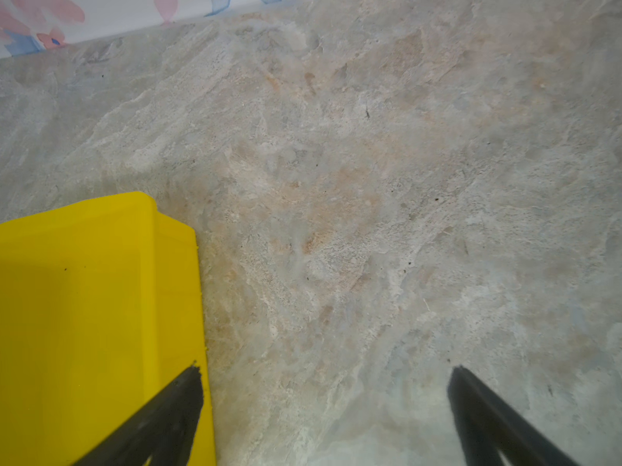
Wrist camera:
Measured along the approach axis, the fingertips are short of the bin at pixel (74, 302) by 15 centimeters.
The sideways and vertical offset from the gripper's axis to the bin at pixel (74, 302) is 25 centimeters to the left and 9 centimeters down.
